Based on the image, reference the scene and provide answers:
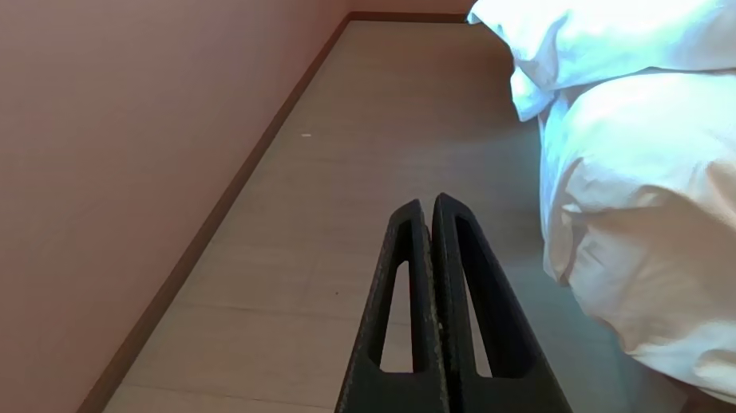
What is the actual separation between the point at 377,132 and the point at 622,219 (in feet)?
3.83

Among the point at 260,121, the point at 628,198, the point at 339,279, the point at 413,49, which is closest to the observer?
the point at 628,198

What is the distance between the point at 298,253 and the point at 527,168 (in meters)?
0.68

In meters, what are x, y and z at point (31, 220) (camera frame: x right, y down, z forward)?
(-0.451, 0.019, 0.708)

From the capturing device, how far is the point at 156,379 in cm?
88.3

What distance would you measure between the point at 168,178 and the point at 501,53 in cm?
150.5

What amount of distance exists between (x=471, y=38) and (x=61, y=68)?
5.873 feet

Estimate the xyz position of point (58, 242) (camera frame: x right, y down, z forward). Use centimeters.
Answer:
(-44.5, 5.3, 75.8)

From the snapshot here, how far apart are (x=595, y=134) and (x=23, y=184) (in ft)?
2.30

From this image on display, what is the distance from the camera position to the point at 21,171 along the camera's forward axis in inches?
27.30

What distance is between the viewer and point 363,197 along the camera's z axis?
131.4 centimetres

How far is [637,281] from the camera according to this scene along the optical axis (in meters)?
0.48

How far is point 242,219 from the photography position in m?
1.25

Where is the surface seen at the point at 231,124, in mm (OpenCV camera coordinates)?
(-332, -200, 1298)

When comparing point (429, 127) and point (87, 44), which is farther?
point (429, 127)

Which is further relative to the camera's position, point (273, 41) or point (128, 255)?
point (273, 41)

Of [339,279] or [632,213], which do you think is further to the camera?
[339,279]

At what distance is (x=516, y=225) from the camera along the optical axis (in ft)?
4.01

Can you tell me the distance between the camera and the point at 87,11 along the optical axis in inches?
31.73

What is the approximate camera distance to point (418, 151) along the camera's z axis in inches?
58.85

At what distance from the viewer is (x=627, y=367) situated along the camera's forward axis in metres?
0.82

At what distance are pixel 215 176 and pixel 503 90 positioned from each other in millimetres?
1054

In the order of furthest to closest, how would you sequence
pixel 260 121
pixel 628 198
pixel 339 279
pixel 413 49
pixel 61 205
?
pixel 413 49 > pixel 260 121 > pixel 339 279 > pixel 61 205 > pixel 628 198
